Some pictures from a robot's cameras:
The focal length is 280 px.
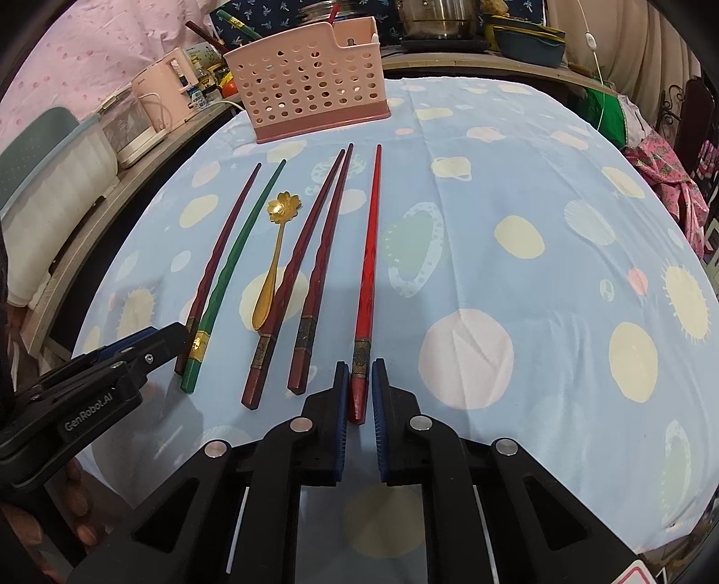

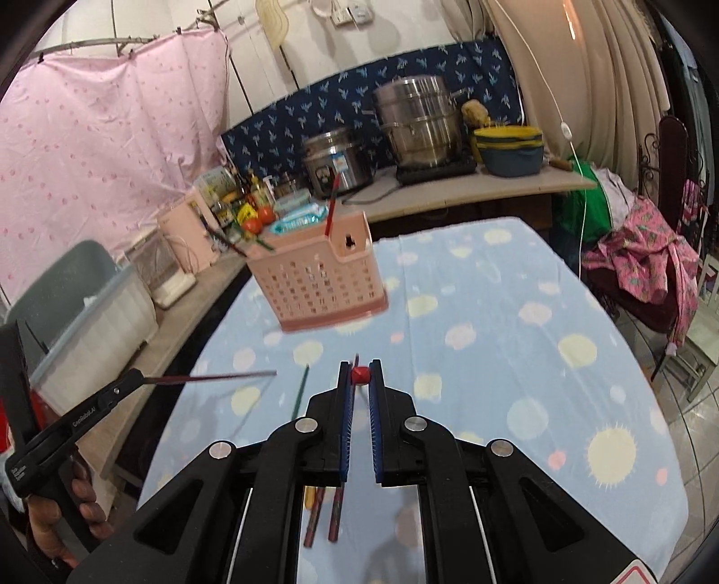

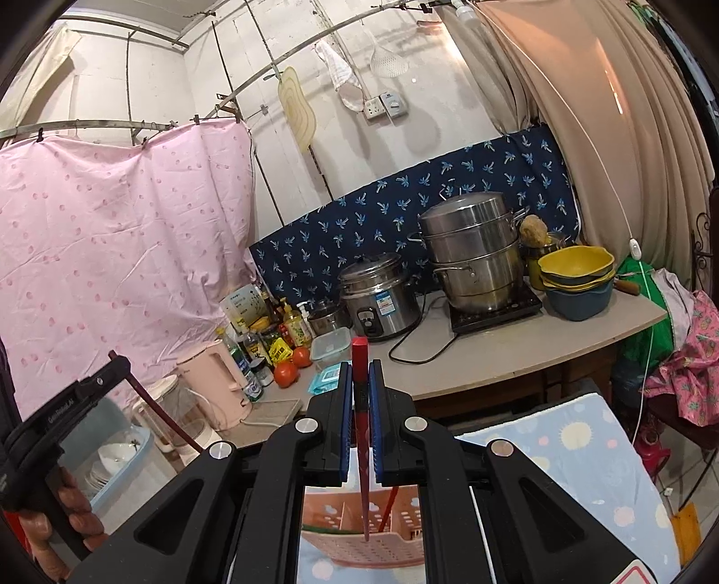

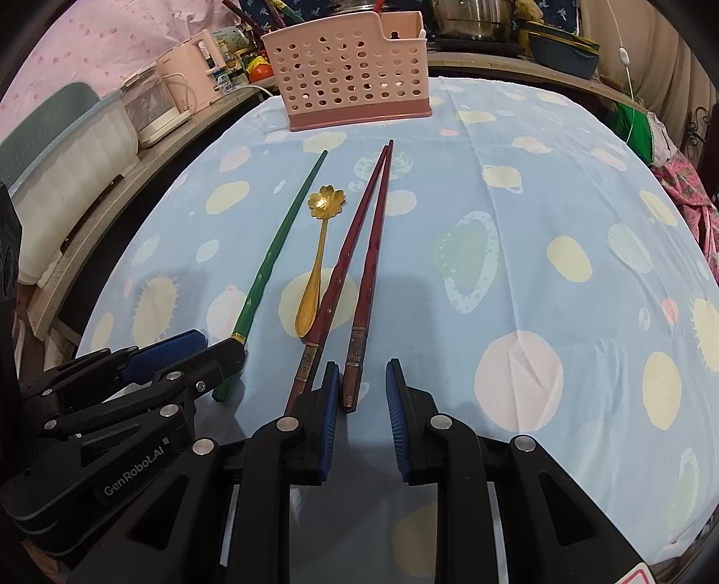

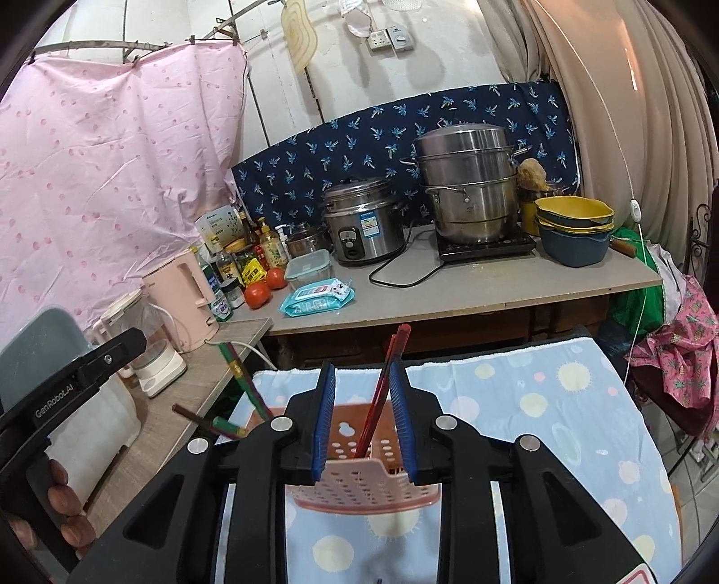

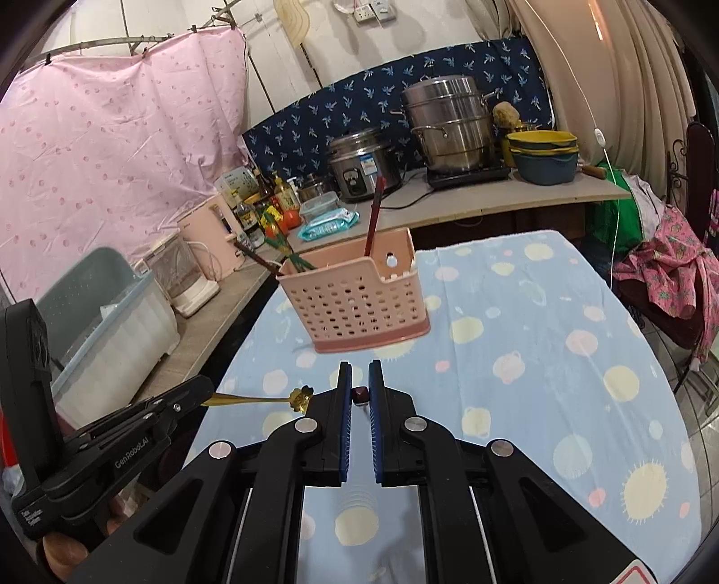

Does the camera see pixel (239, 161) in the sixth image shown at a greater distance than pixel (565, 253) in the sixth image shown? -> Yep.
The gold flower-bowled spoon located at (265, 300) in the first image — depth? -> 16.2 cm.
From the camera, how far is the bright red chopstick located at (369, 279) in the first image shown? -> 15.4 cm.
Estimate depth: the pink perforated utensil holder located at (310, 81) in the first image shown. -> 25.0 cm.
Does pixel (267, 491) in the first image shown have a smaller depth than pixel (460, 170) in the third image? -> Yep.
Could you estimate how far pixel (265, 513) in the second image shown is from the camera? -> 4.2 cm.
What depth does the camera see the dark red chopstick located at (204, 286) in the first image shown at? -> 18.0 cm.
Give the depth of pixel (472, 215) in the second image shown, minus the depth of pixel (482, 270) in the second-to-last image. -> 13.2 cm.
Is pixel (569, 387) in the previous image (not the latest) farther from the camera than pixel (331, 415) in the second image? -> Yep.
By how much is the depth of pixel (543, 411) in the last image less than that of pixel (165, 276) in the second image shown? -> 45.9 cm.
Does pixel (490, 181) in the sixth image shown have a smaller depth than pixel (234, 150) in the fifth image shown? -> Yep.
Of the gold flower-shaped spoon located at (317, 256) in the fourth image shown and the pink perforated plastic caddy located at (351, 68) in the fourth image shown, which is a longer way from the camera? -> The pink perforated plastic caddy.
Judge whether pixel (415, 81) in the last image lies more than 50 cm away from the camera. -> Yep.
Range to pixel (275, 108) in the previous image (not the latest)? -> 100.7 cm.
